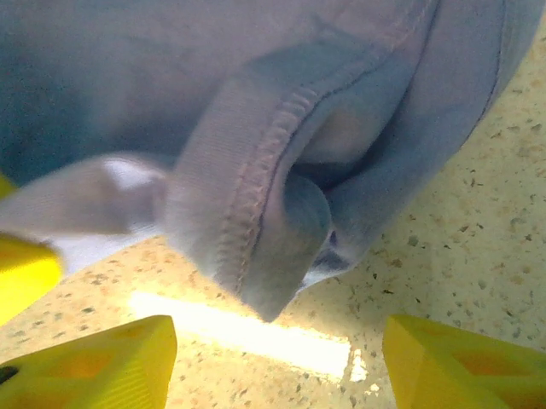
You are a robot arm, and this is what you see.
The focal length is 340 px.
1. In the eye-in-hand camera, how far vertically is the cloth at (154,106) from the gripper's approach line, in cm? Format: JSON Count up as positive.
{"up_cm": 4.8}
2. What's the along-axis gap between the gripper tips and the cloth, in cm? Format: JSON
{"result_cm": 8.0}
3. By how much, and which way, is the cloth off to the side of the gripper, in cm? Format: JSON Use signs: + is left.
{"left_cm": 5.4}
